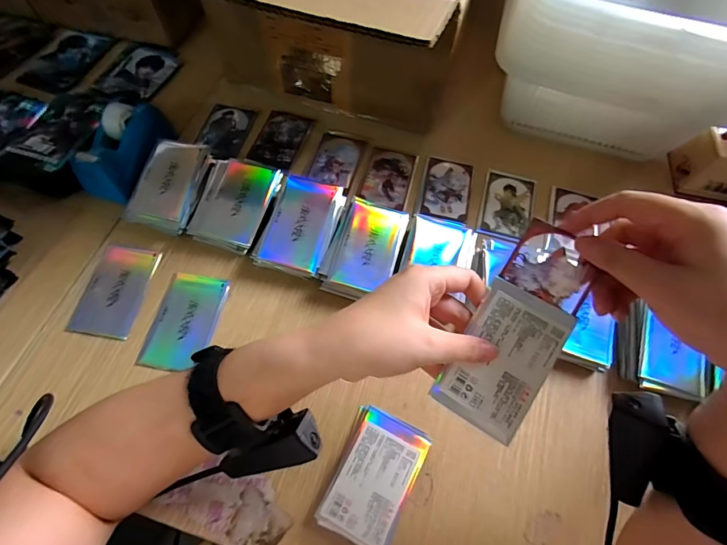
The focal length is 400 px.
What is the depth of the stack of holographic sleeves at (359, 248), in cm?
40.5
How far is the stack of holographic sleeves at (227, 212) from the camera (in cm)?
42.6
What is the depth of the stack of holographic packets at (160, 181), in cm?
43.6
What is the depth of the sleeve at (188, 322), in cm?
38.4
